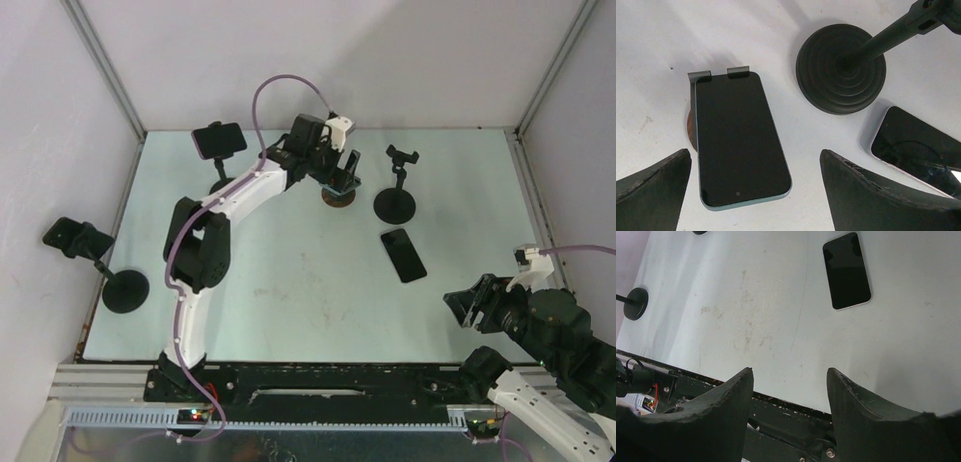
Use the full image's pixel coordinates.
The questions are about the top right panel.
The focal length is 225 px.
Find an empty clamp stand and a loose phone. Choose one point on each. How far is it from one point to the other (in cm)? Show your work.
Empty clamp stand: at (842, 68), depth ≈ 26.9 cm
Loose phone: at (922, 152), depth ≈ 28.4 cm
Difference in the image plane ≈ 15.0 cm
Depth difference = 28.4 − 26.9 = 1.5 cm
Distance = √(difference in the image plane² + depth difference²) = √(15.0² + 1.5²) = 15.1 cm
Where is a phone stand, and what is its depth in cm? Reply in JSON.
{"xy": [702, 76], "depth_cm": 24.7}
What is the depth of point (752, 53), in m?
0.277
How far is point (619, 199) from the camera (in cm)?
7.4
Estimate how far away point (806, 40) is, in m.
0.280
